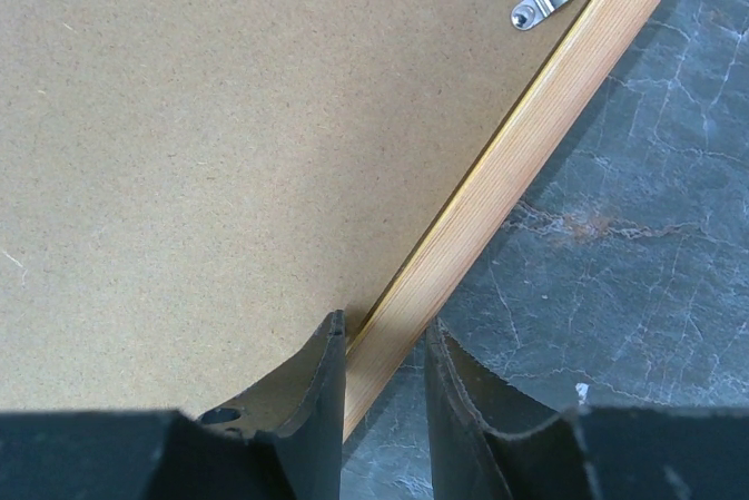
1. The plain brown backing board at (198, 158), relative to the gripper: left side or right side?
left
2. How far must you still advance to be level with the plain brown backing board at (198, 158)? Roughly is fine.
~4 cm
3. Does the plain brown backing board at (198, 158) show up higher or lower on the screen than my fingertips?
higher
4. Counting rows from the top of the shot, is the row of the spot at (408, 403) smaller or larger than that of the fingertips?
larger
